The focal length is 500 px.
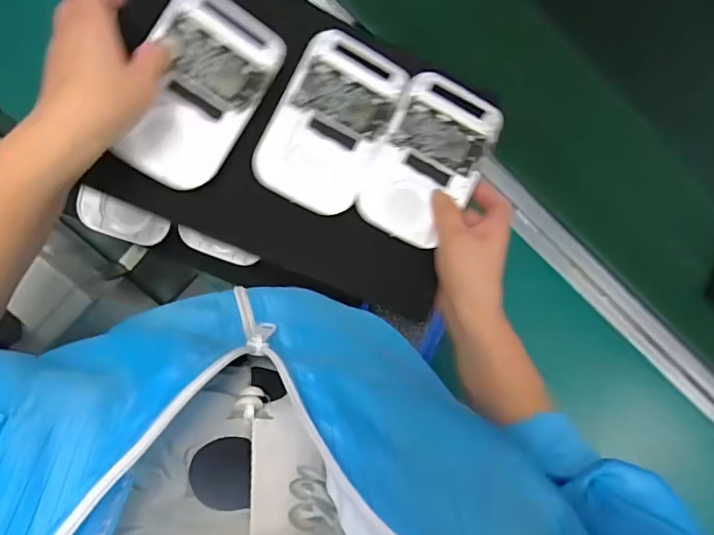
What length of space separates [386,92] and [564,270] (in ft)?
1.256

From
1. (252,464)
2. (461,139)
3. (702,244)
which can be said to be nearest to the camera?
(252,464)

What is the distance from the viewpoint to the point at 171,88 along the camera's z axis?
0.437m

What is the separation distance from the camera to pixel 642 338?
694 millimetres

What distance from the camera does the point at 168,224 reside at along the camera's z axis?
1.779 feet

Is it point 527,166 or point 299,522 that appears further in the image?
point 527,166

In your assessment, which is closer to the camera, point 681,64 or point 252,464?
point 252,464

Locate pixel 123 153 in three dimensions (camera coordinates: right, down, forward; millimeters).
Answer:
(-193, -95, 410)

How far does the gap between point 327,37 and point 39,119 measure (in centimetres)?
26.5

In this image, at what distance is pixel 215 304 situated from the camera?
0.346 meters

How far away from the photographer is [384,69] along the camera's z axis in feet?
1.617

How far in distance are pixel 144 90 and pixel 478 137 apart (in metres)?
0.321

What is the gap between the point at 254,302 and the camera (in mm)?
341

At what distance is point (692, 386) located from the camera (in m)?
0.705

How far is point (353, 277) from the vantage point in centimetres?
62.6

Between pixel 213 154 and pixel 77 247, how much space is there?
0.811 feet

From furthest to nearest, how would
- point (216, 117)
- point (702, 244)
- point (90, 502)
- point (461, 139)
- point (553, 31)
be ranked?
point (553, 31)
point (702, 244)
point (461, 139)
point (216, 117)
point (90, 502)

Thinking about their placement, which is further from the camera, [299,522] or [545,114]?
[545,114]

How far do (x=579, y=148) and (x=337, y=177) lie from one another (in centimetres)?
77.0

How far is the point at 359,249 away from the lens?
2.023 ft

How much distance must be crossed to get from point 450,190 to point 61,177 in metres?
0.338

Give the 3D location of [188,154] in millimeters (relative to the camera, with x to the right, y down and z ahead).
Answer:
(-149, -100, 437)

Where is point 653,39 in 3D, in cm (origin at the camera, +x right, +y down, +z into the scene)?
(57.0, -44.0, 95.4)
